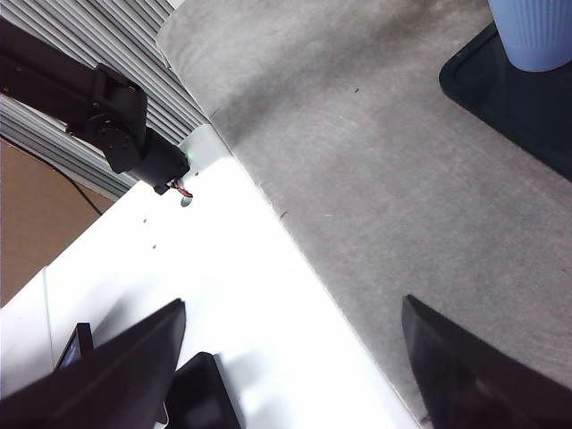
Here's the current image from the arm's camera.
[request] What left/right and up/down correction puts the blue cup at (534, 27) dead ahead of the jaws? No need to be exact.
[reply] right by 172 mm, then up by 92 mm
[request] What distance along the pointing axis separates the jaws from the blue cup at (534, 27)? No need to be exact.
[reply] 213 mm
